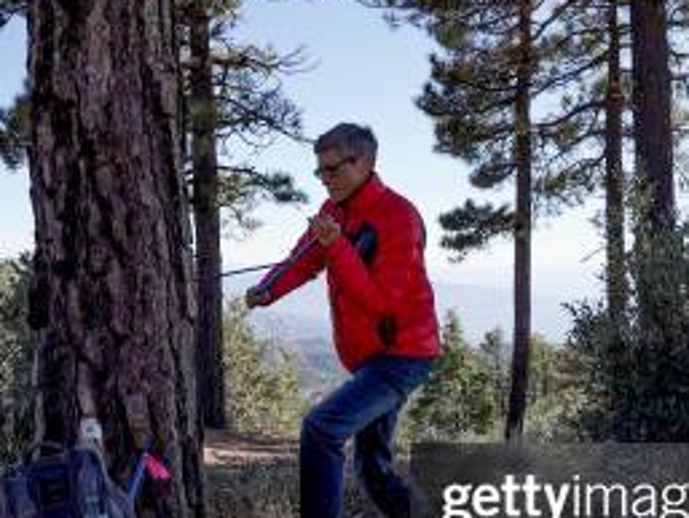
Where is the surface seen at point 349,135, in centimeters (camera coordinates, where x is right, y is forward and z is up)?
(1, 352, 48)

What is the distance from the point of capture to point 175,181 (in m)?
2.90

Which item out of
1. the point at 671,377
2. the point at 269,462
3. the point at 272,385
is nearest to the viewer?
the point at 671,377

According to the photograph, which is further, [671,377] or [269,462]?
[269,462]

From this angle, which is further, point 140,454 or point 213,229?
point 213,229

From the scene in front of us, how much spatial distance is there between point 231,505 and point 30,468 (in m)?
2.07

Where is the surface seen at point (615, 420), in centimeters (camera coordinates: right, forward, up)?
(166, 547, -101)

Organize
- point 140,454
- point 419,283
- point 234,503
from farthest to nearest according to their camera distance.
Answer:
point 234,503 → point 419,283 → point 140,454

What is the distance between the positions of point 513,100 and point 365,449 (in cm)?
1181

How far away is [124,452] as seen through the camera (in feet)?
8.90

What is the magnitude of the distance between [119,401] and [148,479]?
27 centimetres

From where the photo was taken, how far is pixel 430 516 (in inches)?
162

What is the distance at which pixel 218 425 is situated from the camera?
11.7 meters

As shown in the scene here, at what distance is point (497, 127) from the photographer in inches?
594

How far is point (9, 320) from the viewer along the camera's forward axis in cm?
516

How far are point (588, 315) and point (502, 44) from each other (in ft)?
29.1

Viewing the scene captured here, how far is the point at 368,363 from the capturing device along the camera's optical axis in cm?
355

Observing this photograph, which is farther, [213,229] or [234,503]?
[213,229]

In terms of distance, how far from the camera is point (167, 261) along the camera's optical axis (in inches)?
111

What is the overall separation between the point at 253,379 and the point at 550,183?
19808mm

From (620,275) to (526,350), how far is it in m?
10.3

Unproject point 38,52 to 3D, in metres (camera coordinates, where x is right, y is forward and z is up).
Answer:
(-1.00, 2.79, 0.67)

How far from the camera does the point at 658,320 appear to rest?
5575mm
